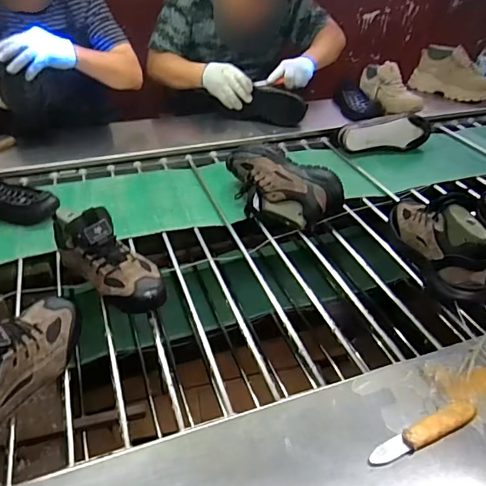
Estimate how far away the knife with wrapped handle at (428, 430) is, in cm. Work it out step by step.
Endpoints: (368, 462), (474, 405)
True size ≈ 14.7 cm
Apparent size = √((474 − 368)² + (462 − 405)²) = 120 px
Focal length ≈ 460 px
Depth = focal length × true size / apparent size = 460 × 14.7 / 120 = 56.4 cm
